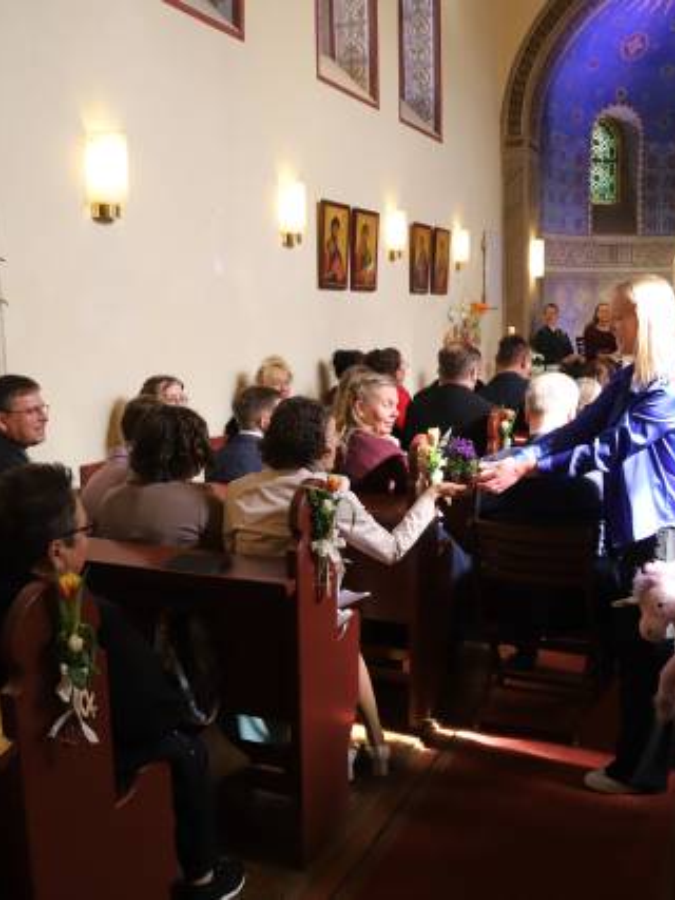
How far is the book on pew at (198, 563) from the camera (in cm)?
305.5
